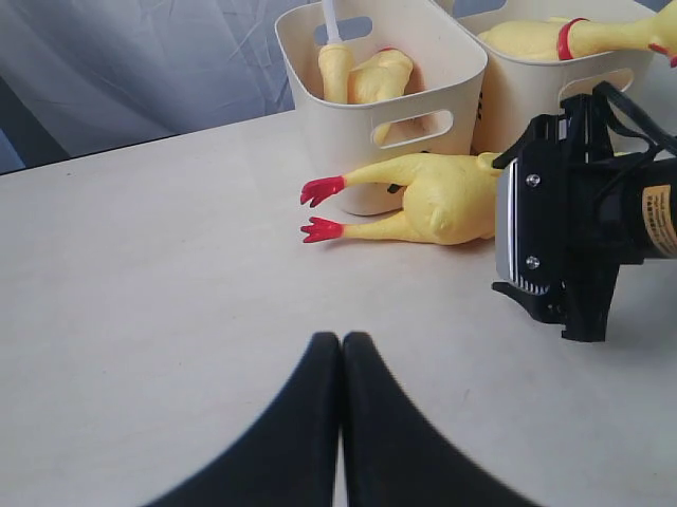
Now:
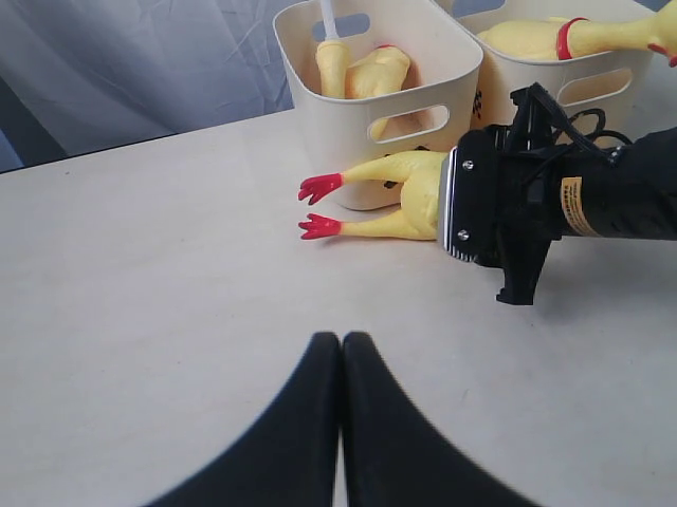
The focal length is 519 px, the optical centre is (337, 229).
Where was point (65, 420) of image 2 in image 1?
[70, 424]
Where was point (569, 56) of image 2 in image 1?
[570, 56]
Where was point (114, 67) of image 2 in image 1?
[115, 68]
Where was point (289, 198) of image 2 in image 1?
[290, 200]
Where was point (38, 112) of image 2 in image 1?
[39, 113]
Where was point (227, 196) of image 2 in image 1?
[230, 199]
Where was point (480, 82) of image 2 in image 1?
[483, 85]
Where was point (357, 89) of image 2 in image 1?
[359, 93]
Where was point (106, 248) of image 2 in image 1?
[109, 251]
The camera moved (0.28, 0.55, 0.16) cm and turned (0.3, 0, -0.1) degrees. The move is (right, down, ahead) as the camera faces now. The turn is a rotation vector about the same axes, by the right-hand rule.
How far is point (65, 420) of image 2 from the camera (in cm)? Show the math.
Same point in image 1: (70, 424)
Lens distortion: small
Corrected for the turn = (70, 424) rotated by (-0.3, 0, 0.1) degrees = (69, 427)
Disparity in y = 427 − 420 = 7 px, too small to triangulate
Depth ≈ 41.8 cm
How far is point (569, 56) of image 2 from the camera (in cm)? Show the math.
Same point in image 1: (570, 56)
Lens distortion: small
Corrected for the turn = (570, 56) rotated by (-0.3, 0, 0.1) degrees = (570, 59)
Disparity in y = 59 − 56 = 3 px, too small to triangulate
Depth ≈ 50.1 cm
